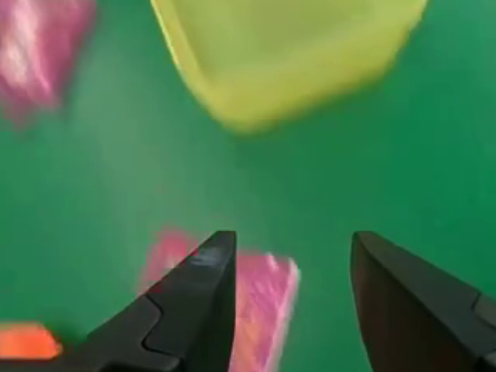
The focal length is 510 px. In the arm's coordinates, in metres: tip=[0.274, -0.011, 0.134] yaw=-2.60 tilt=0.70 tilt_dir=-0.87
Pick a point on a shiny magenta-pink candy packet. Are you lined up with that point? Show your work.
Shiny magenta-pink candy packet: pixel (259, 303)
Going straight down, the gripper lands at: (319, 308)
Gap right in the picture ≈ -0.029 m
Gap up in the picture ≈ 0.002 m
Picture right, in the arm's axes = (cos(yaw), sin(yaw)) = (cos(-2.60), sin(-2.60)) = (-0.857, -0.516)
Picture up, in the arm's axes = (-sin(yaw), cos(yaw)) = (0.516, -0.857)
Move = gap right * picture right + gap up * picture up = -0.029 * (-0.857, -0.516) + 0.002 * (0.516, -0.857) = (0.026, 0.013) m
Goal = tip + move = (0.274, -0.011) + (0.026, 0.013) = (0.300, 0.002) m
Length of the move = sqrt(0.026^2 + 0.013^2) = 0.029 m
Lined up (within 0.02 m)? 0.029 >= 0.02, so no
